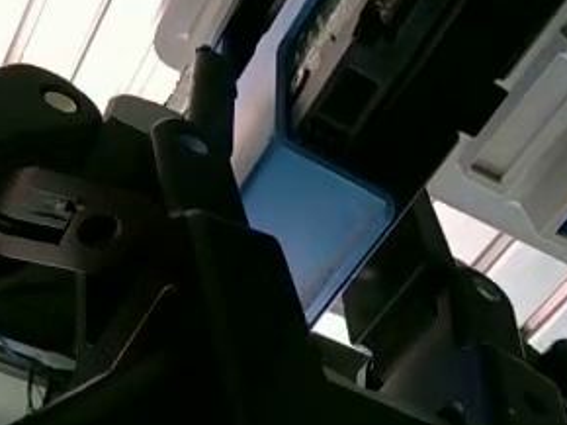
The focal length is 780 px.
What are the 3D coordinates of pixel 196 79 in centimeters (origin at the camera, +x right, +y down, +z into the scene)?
(-1.6, -2.4, 13.8)

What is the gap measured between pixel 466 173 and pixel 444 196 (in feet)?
0.06

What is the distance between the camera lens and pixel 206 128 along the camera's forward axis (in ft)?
0.39

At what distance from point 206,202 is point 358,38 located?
0.03 meters

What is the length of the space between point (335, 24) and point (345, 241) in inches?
1.31

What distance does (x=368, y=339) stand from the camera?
132mm

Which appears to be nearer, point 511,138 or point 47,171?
point 47,171

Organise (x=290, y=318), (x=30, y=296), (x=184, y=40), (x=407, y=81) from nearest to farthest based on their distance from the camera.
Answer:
(x=290, y=318)
(x=407, y=81)
(x=184, y=40)
(x=30, y=296)

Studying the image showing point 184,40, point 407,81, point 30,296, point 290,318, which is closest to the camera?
point 290,318

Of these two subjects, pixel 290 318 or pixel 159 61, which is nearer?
pixel 290 318

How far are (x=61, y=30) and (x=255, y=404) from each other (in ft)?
0.72

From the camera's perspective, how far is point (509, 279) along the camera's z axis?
0.33m

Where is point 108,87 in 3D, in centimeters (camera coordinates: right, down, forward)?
(-6.3, -4.5, 27.3)

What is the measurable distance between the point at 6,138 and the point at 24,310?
127.2 cm

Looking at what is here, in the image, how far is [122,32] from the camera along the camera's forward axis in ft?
0.86

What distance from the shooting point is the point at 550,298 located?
0.33 metres

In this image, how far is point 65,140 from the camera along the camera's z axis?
10.1 centimetres

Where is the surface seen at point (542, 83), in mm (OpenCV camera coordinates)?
(86, -43, 263)

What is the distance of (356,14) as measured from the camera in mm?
110

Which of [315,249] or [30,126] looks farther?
[315,249]

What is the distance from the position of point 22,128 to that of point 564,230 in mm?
224

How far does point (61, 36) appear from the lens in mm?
262

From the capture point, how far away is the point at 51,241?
0.332ft
